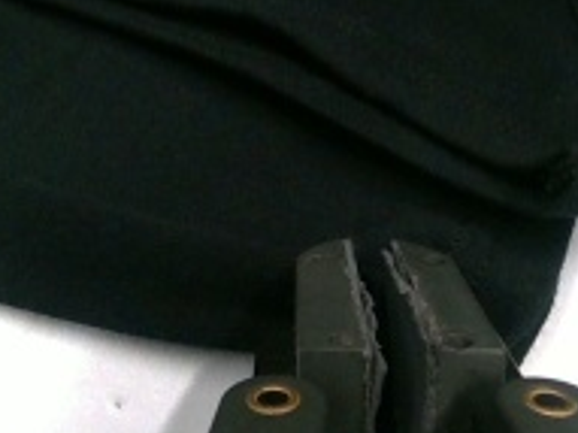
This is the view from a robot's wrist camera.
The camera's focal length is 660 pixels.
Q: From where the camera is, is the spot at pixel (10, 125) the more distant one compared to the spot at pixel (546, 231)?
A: yep
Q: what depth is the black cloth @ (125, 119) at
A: about 0.135 m
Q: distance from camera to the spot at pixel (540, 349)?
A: about 0.112 m
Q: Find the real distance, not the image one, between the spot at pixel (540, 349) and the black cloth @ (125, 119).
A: about 0.091 m
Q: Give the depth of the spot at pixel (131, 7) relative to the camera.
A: about 0.137 m
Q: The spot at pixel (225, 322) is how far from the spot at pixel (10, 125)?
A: about 0.069 m
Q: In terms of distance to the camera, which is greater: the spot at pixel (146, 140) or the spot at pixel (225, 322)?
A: the spot at pixel (146, 140)
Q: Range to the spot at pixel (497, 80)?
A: about 0.119 m
